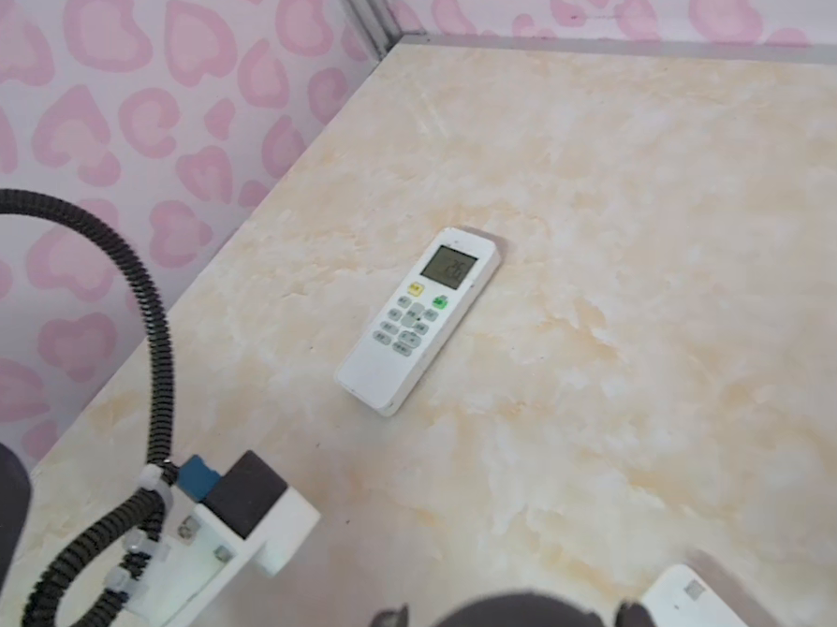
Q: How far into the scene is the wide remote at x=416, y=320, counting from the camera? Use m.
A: The distance from the camera to the wide remote at x=416, y=320 is 0.418 metres.
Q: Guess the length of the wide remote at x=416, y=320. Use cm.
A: The longest measurement of the wide remote at x=416, y=320 is around 13.0 centimetres.
